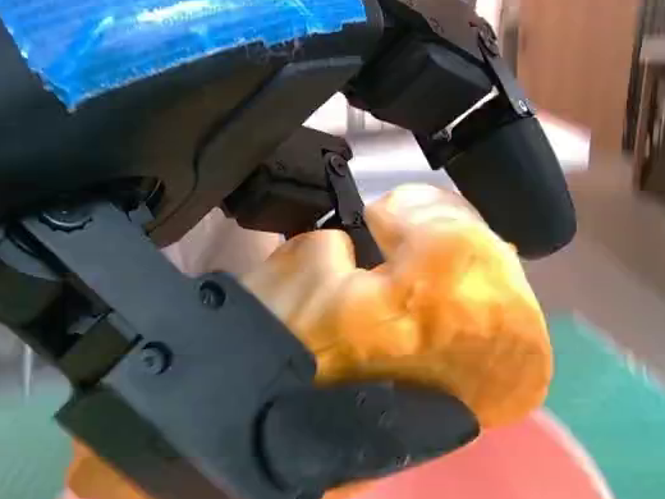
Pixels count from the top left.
> hey which is further back, the surface at (623, 466) or the surface at (636, 142)
the surface at (636, 142)
> How far do you reckon the surface at (623, 466) is from the surface at (600, 161)?
3.19m
> What is the depth value of the surface at (646, 279)?
2.05m
> Straight-line distance, the surface at (646, 279) to the surface at (663, 227)?
0.70m
> what depth is the surface at (663, 227) at
2.56m
> how far between the surface at (636, 142) and the surface at (391, 164)
2.67m
> Along the viewing direction, how far away is the surface at (600, 161)?
3.04m
> Along the viewing direction, how far away is the surface at (46, 390)?
0.42m
